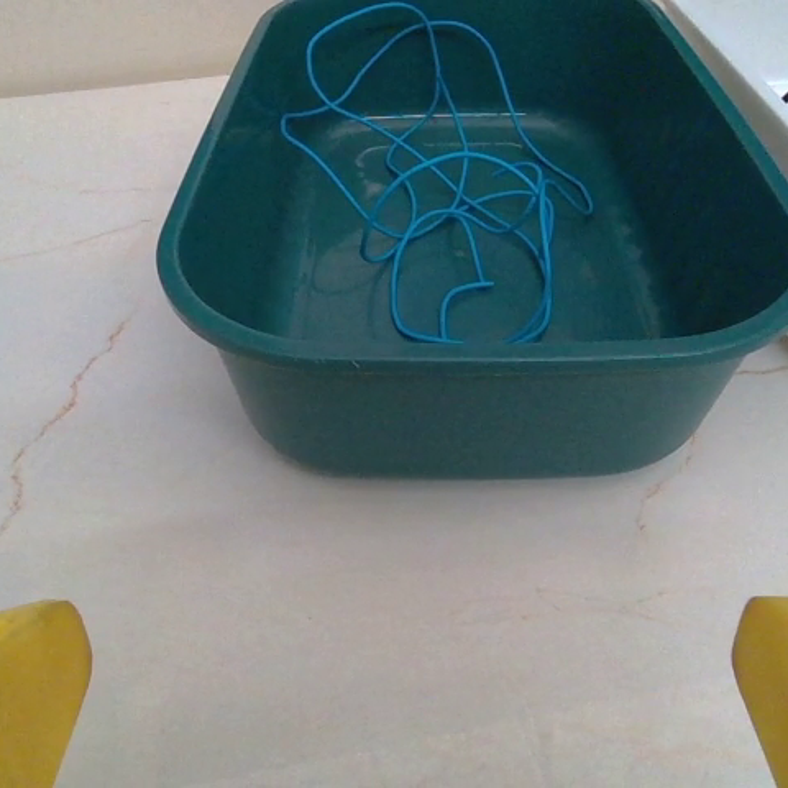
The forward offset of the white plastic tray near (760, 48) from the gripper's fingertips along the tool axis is 12.2 inches.
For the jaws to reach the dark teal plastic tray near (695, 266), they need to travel 3.7 inches right, 0.8 inches up and 5.3 inches forward.
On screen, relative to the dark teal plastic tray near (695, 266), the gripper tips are lower.
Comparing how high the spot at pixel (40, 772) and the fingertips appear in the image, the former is lower.
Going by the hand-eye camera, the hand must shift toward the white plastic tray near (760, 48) up.
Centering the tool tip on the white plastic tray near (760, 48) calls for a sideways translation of 7.3 inches right.
